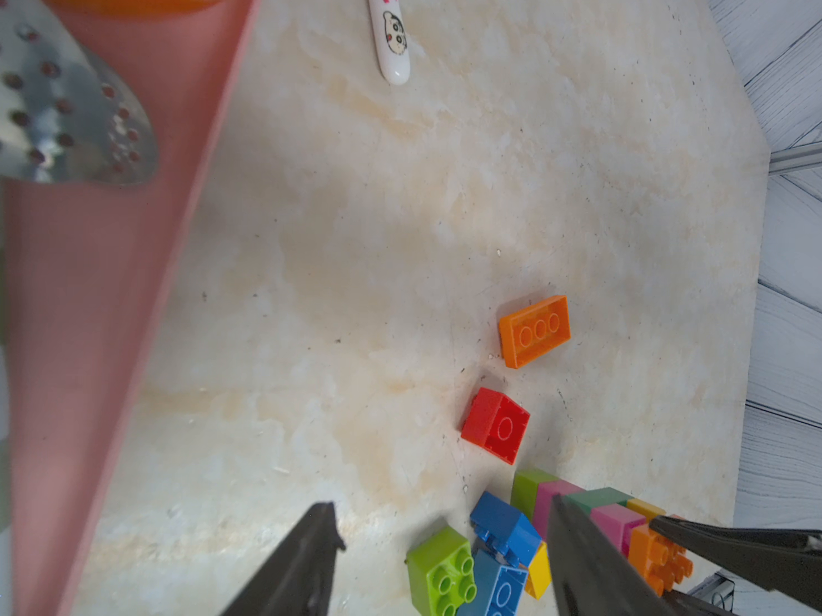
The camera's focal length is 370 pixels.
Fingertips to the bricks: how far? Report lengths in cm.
about 13.0 cm

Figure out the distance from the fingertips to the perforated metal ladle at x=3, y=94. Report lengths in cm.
about 12.3 cm

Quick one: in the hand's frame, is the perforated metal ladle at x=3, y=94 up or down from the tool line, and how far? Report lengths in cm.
up by 8.9 cm

